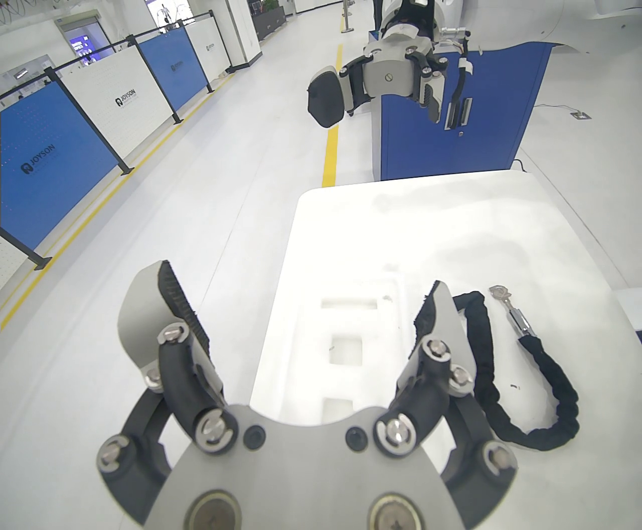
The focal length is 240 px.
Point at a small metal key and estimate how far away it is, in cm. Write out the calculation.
Position in the image: (515, 317)
Opposite edges: (495, 285), (528, 335)
Size in the image = √((528 - 495)² + (335 - 285)²) = 60 px
True size ≈ 9.4 cm
Depth = focal length · true size / size in the image = 240 · 9.4 / 60 = 37.6 cm
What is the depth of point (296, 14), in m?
5.806
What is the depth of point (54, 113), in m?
1.976
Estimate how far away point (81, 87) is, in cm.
221.1
